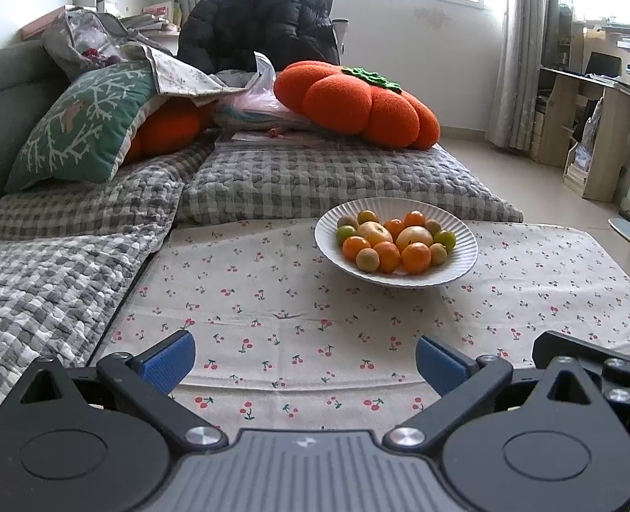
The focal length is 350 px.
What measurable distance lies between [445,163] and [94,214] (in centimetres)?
63.8

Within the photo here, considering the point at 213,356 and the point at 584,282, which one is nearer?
the point at 213,356

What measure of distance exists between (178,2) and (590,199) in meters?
2.958

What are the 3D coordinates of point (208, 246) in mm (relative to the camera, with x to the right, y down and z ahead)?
(-155, -15, 489)

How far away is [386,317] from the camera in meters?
0.377

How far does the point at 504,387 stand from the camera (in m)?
0.078

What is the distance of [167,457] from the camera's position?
0.050 metres

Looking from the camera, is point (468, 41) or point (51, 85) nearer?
point (51, 85)

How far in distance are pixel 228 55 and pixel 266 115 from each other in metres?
0.643

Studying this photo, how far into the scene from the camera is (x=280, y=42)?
107.3 cm

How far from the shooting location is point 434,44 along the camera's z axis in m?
2.023

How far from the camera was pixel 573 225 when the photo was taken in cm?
134.3

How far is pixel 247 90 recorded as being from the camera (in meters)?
0.712

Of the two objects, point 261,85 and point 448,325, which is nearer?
point 448,325

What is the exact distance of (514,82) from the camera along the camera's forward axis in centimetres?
188.7

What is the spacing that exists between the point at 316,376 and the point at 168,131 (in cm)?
58.2

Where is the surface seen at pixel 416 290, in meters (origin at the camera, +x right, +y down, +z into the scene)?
(0.125, 0.042, 0.413)
